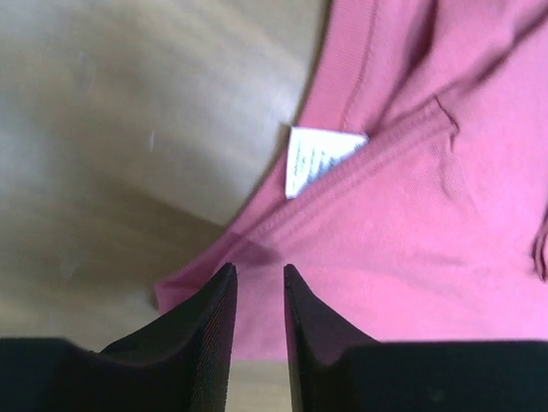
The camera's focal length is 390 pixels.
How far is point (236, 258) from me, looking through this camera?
15.0cm
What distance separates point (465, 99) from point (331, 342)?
11.7cm
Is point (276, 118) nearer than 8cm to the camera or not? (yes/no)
no
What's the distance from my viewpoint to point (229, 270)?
13.7cm
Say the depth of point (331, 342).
7.4cm
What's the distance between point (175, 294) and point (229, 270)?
2.8cm
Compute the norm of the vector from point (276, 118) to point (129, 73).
5.2cm
